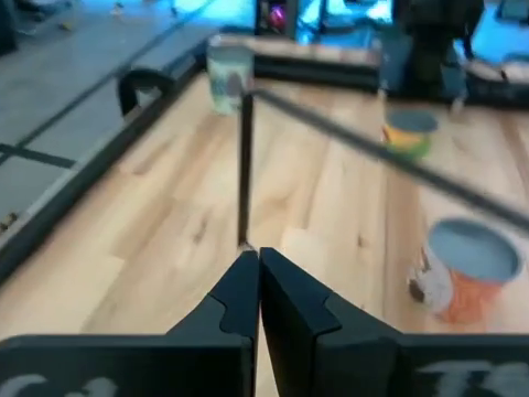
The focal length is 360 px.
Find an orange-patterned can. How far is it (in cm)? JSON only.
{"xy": [470, 260], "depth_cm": 27.2}
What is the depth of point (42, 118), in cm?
214.8
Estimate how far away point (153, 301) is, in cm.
30.9
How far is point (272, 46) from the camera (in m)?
0.707
